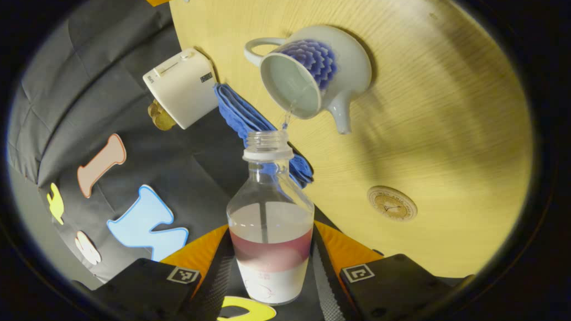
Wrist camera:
Any idea how far pixel (x=148, y=173) is from pixel (x=380, y=153) in mm? Just the number.
625

In this picture, how far from the camera is pixel (x=282, y=165) in mm? Just the number.
110

Can you tell how much farther the camera is from pixel (x=148, y=173) than from pixel (x=380, y=153) in mm? Just the number.
227

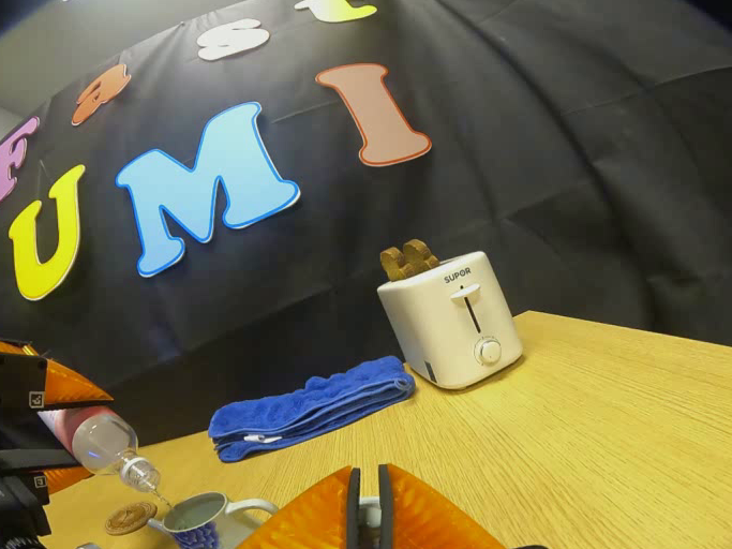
Any idea how far the blue towel located at (x=311, y=405) is from pixel (x=301, y=387) in mm? Just the number.
192

In this picture, how far from the camera is pixel (x=459, y=243) in mm? Just the number.
668

Can you tell how much farther the camera is from pixel (x=301, y=387) than from the blue towel located at (x=311, y=405) in mm? Just the number.
182

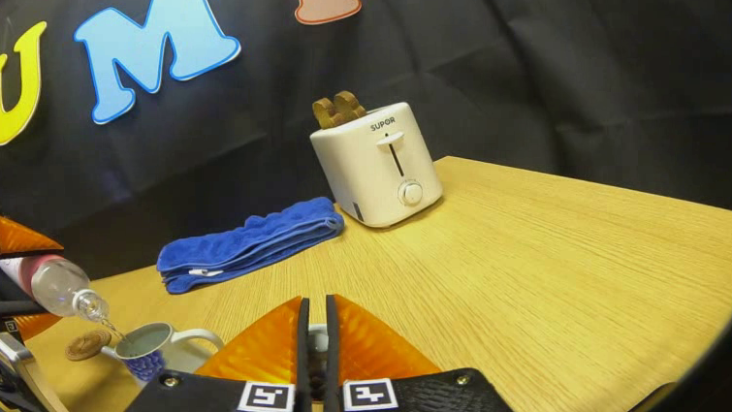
Any idea how far the white toaster located at (x=380, y=163) is from pixel (x=57, y=201) in mm? Just the number.
749

In this picture, how far from the camera is the folded blue towel located at (x=249, y=243) in mm? Just the number.
449

Can you tell how much farther the camera is from pixel (x=230, y=138) than from the white toaster located at (x=380, y=163) in mm? Just the number.
172

